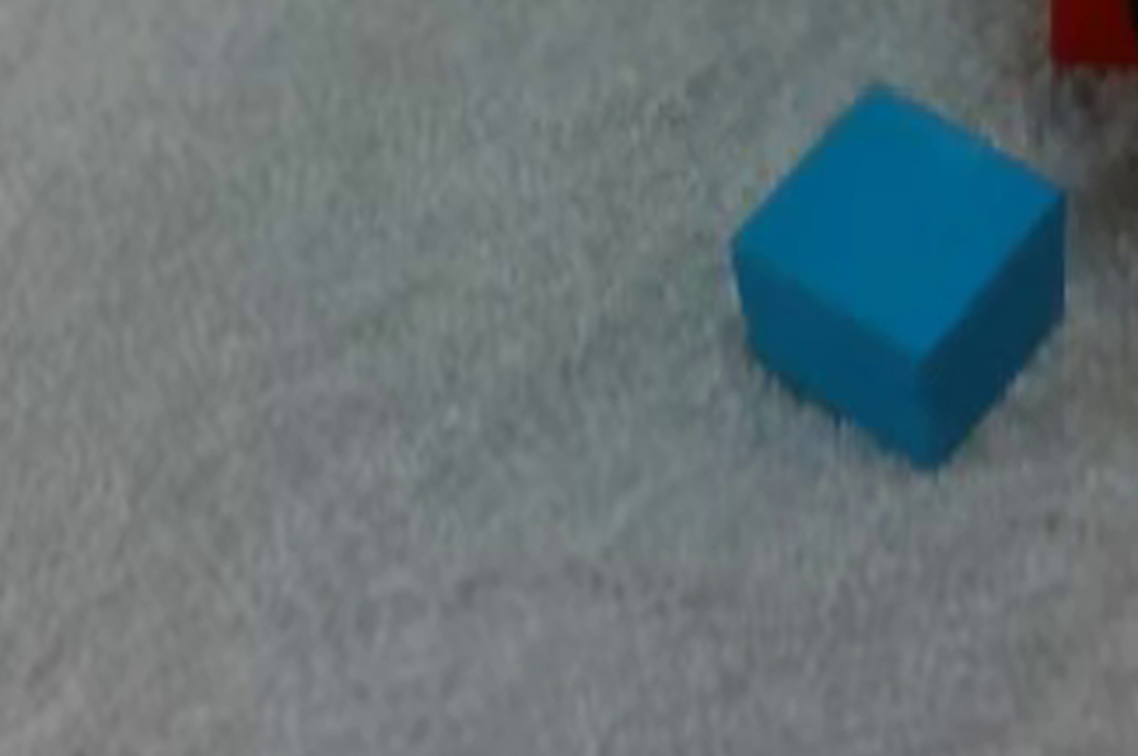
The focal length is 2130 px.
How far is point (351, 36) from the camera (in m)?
0.43
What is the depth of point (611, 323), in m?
0.40
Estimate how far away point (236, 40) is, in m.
0.43
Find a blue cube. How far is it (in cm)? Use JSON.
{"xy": [905, 257], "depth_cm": 34.2}
